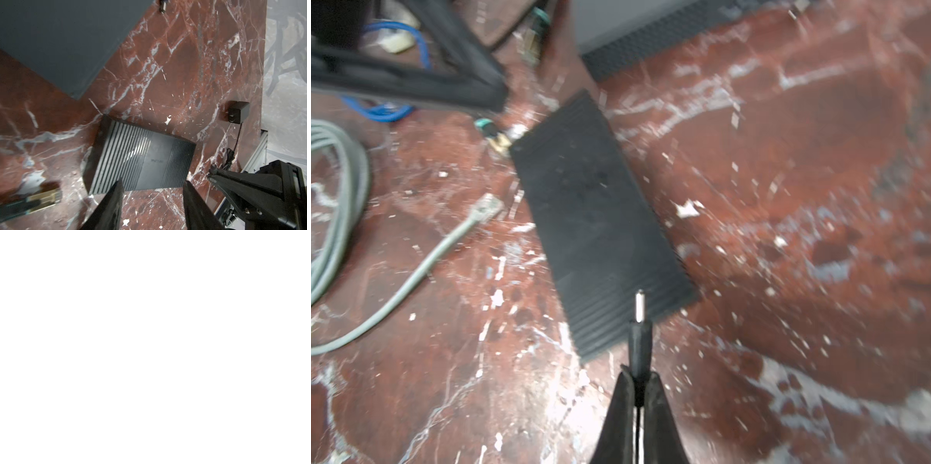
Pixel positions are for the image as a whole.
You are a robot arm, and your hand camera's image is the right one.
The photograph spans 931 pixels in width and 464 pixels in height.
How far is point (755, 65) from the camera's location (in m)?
0.160

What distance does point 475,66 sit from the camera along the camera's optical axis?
9.7cm

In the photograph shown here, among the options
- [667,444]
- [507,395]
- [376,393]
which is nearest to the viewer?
[667,444]

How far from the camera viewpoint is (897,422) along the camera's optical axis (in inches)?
4.00

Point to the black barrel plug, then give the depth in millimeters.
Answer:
(639, 333), 83 millimeters

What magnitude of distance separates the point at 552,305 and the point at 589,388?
5.2 centimetres

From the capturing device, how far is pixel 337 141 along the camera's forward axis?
30.6 cm

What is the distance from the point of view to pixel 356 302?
0.246m

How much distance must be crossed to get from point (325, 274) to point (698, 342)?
13.14 inches

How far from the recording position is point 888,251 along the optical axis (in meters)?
0.115

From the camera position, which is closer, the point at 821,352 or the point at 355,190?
the point at 821,352

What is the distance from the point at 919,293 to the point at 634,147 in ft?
0.532

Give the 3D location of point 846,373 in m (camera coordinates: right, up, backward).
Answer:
(0.101, -0.059, -0.111)

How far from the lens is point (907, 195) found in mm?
117

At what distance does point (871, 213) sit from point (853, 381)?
2.91 inches

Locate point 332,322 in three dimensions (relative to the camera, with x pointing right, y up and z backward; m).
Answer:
(-0.260, -0.077, -0.251)

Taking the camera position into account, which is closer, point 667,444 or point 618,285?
point 667,444

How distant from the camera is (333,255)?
0.256m
